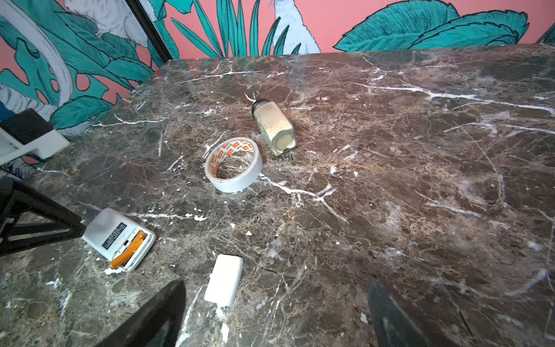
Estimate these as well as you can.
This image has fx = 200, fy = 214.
Only counting the approach direction, the small beige bottle is forward of the fingertip plane by 24.2 centimeters.
Before approaching the small beige bottle, the arm must first move 0.3 centimeters right and 2.4 centimeters up.
The lateral shift required before the jaws line up with the tape roll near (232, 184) is 6.0 centimeters left.
Looking down the gripper's axis, the fingertips are behind the tape roll by 19.4 centimeters.
